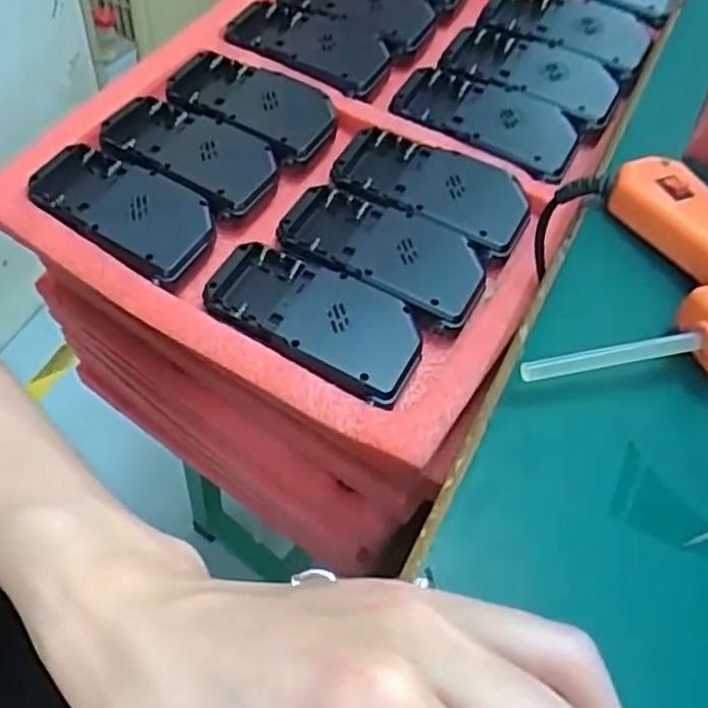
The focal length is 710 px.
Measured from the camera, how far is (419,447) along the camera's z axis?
338mm

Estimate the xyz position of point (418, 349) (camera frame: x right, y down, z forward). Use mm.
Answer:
(32, -2, 366)

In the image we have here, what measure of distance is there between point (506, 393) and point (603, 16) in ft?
1.229

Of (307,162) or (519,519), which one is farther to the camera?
(307,162)

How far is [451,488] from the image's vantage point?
0.272m

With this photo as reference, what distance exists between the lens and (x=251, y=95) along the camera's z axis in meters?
0.460

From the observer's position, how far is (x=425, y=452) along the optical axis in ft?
1.114

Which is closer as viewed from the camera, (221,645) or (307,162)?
(221,645)

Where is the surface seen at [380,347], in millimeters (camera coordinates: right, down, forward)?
(12, -3, 360)

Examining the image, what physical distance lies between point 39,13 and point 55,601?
97.1 cm

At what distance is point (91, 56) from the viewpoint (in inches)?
39.29

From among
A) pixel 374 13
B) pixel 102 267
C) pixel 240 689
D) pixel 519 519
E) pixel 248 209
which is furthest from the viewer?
pixel 374 13

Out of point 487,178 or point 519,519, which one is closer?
point 519,519

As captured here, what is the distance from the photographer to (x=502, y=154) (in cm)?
45.4

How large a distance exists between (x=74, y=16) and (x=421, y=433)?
86.7 centimetres

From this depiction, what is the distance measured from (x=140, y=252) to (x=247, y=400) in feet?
0.353

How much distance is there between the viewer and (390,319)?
0.372m

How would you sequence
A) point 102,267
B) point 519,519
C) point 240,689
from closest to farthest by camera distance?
1. point 240,689
2. point 519,519
3. point 102,267

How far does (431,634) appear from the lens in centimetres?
17.2

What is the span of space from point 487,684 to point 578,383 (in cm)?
15.5

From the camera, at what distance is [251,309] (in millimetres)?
374

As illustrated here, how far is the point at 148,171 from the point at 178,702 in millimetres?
324

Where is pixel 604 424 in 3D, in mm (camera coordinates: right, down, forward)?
(96, 28, 289)
